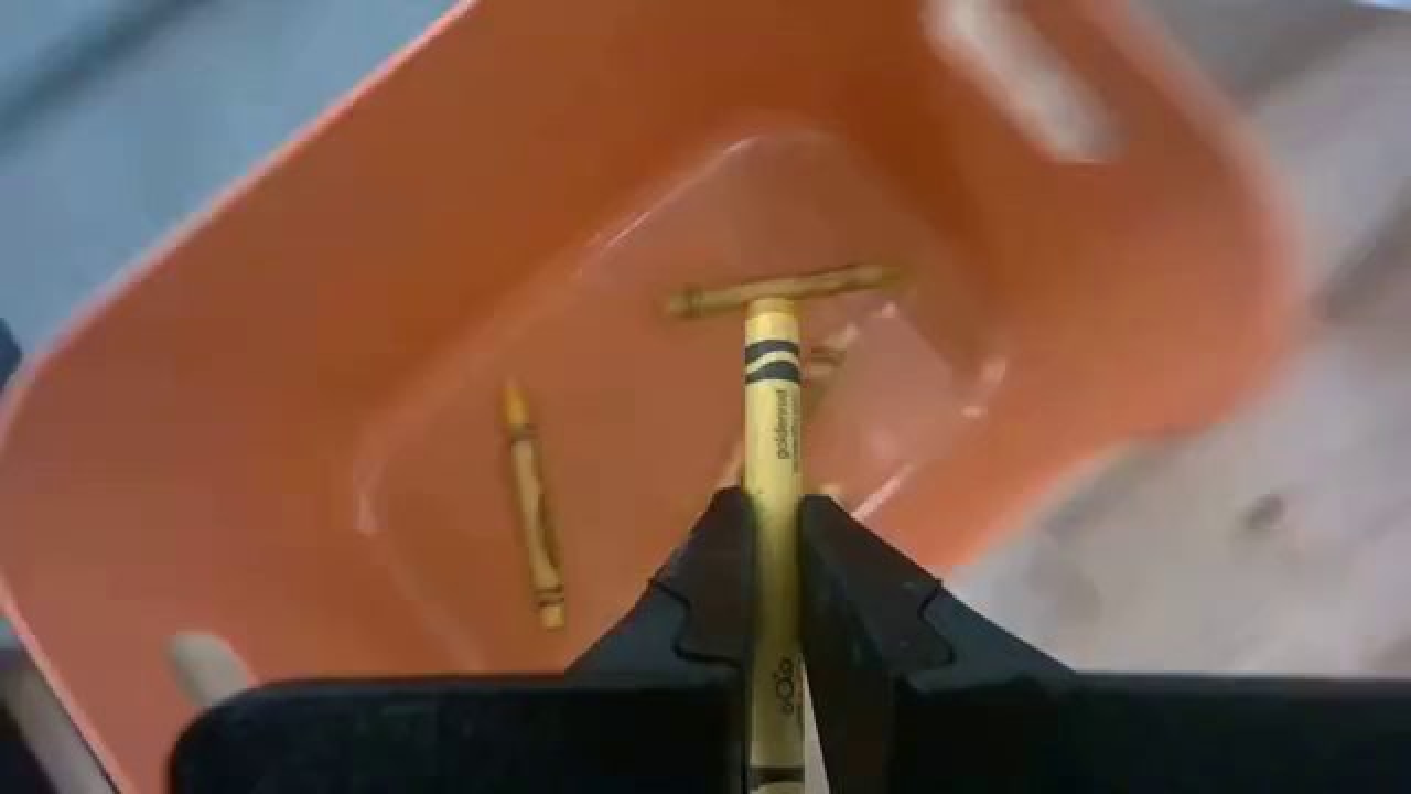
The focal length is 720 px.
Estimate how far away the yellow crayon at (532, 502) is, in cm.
26.9
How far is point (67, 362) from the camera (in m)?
0.168
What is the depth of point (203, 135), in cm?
124.5
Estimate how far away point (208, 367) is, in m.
0.197
